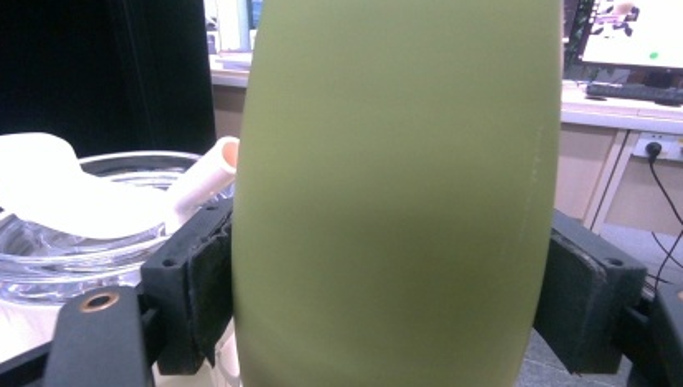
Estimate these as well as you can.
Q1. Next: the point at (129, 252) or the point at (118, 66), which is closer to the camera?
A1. the point at (129, 252)

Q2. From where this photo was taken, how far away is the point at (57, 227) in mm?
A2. 129 mm

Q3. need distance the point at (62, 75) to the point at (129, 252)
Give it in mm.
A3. 1333 mm

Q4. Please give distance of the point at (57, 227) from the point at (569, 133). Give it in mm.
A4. 1406 mm

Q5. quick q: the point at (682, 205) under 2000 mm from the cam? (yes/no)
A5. yes

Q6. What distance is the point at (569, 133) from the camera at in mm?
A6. 1209 mm

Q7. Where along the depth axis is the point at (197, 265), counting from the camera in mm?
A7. 68 mm

